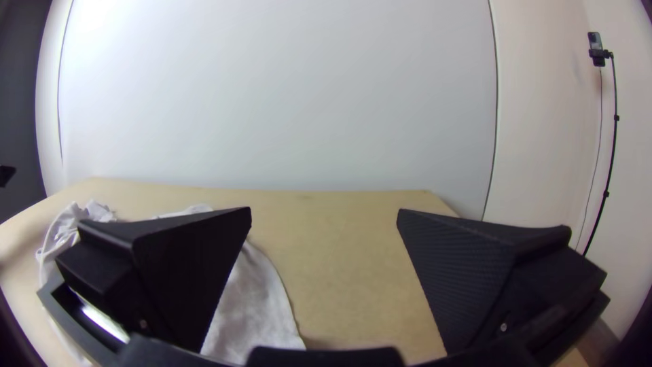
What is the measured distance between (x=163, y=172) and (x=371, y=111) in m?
0.640

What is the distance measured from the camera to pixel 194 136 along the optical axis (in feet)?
1.895

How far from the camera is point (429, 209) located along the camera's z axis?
1.462 feet

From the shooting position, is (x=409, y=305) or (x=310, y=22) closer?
(x=409, y=305)

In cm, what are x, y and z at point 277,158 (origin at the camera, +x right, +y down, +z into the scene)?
(-12.2, 0.7, 59.2)

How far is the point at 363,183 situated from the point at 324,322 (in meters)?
0.437

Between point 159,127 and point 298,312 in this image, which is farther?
point 159,127

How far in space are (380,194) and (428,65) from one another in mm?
361

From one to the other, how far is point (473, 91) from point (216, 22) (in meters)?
0.750

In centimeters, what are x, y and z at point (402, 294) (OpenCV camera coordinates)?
(9.1, 16.3, 22.7)

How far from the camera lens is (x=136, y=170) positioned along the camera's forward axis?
1.953 feet

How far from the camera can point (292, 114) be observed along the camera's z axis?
57.0 cm

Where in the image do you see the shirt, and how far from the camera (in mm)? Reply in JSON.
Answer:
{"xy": [251, 312], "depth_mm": 201}

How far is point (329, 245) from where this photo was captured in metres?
0.341

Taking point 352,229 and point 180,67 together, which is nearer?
point 352,229

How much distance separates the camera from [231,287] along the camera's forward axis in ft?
0.766

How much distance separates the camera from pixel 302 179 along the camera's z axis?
60.4 centimetres

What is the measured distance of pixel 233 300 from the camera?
0.216 metres
